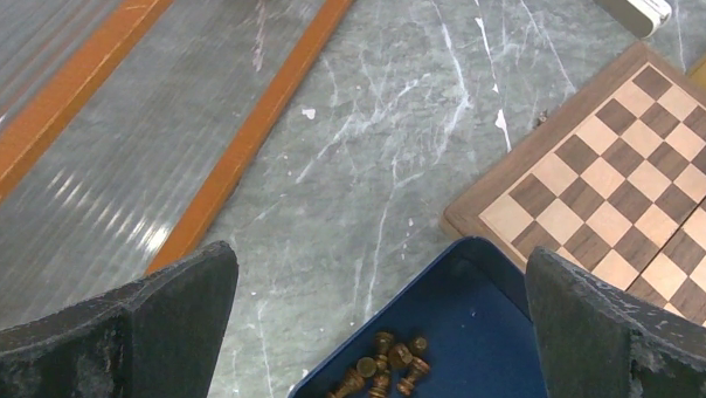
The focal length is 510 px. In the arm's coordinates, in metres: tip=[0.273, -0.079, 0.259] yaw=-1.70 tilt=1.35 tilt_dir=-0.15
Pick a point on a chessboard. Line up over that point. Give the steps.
Chessboard: at (618, 186)
Going straight down, the gripper lands at: (348, 362)
Offset right in the image ≈ 0.223 m
Offset up in the image ≈ 0.149 m
Image right, in the arm's axes = (cos(yaw), sin(yaw)) = (cos(-1.70), sin(-1.70)) = (-0.129, -0.992)
Image up, in the arm's axes = (-sin(yaw), cos(yaw)) = (0.992, -0.129)
Move = offset right × image right + offset up × image up = 0.223 × (-0.129, -0.992) + 0.149 × (0.992, -0.129) = (0.119, -0.240) m
New position = tip + move = (0.273, -0.079) + (0.119, -0.240) = (0.392, -0.319) m
Distance to move = √(0.119² + (-0.240)²) = 0.268 m
Already lined up (within 0.02 m)? 0.268 ≥ 0.02, so no
